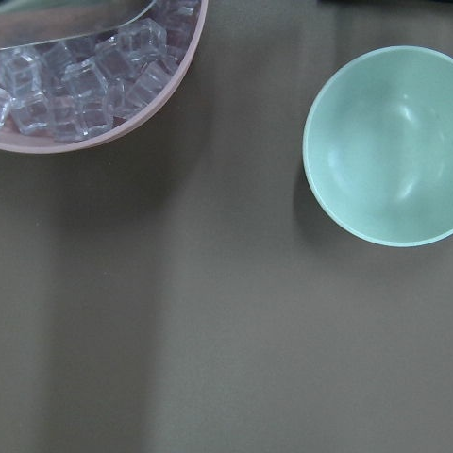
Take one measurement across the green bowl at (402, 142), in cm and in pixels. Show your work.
Actual size ≈ 13.5 cm
Edges: (402, 46), (402, 246)
Apparent size = 246 − 46 = 200 px
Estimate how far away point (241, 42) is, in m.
0.35
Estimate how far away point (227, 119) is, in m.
0.35
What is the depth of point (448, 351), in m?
0.35
